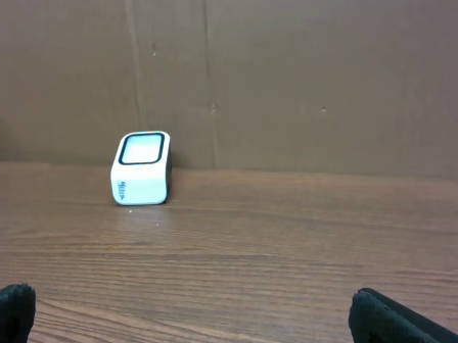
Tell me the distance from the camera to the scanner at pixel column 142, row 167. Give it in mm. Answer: Around 525 mm.
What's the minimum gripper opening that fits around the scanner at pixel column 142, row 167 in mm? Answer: Just about 93 mm.
